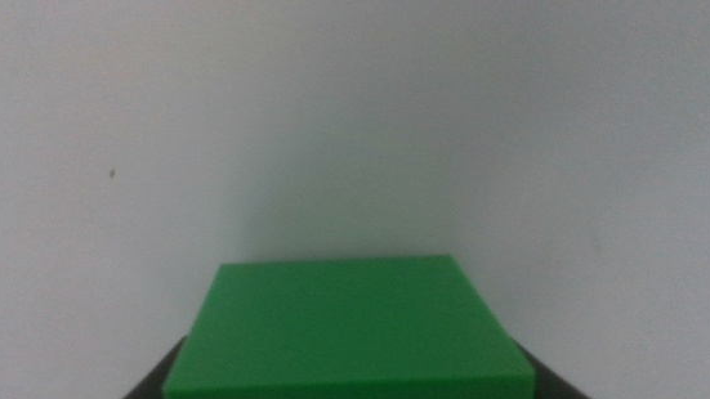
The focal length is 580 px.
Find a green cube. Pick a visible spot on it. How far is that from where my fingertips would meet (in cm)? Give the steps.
Where the fingertips would meet: at (344, 384), depth ≈ 11.9 cm
Green cube: at (349, 362), depth ≈ 9.0 cm
Ahead = object depth − fingertip depth = 9.0 − 11.9 = -2.9 cm
Right of the fingertips ≈ 0.0 cm
Down from the fingertips ≈ -1.1 cm
Straight-line distance = √(ahead² + right² + down²) = √((-2.9)² + 0.0² + (-1.1)²) = 3.1 cm
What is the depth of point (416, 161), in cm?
13.3
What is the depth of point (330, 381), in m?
0.085
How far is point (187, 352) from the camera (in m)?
0.095
